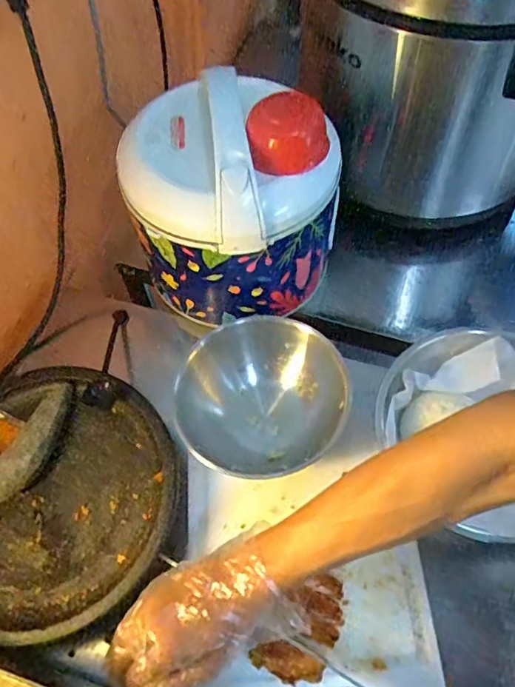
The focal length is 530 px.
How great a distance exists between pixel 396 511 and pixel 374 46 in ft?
1.699

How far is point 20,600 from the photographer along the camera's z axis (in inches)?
21.36

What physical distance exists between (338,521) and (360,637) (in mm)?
198

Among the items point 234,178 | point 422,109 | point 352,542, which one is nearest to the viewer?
point 352,542

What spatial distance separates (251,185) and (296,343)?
0.198 metres

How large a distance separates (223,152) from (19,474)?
408 millimetres

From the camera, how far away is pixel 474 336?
622 millimetres

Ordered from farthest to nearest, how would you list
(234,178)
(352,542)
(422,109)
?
(422,109)
(234,178)
(352,542)

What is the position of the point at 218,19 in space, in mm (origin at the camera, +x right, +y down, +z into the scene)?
(-70, -585, 954)

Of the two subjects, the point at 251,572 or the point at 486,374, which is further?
the point at 486,374

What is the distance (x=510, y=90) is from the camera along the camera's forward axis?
642 millimetres

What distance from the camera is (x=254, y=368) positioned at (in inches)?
25.13

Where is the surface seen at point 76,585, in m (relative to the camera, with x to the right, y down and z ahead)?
(-0.188, 0.251, 0.549)

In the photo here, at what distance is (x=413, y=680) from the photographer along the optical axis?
1.670 feet

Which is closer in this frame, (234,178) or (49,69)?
(234,178)

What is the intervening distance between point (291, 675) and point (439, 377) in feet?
1.168

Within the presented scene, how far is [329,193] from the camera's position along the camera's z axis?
1.910ft

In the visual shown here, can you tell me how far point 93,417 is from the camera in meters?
0.627

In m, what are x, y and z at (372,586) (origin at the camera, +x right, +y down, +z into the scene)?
(0.120, 0.253, 0.550)

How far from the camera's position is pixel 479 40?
550 mm

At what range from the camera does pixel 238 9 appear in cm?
91.1

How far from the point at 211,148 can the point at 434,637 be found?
1.800 feet
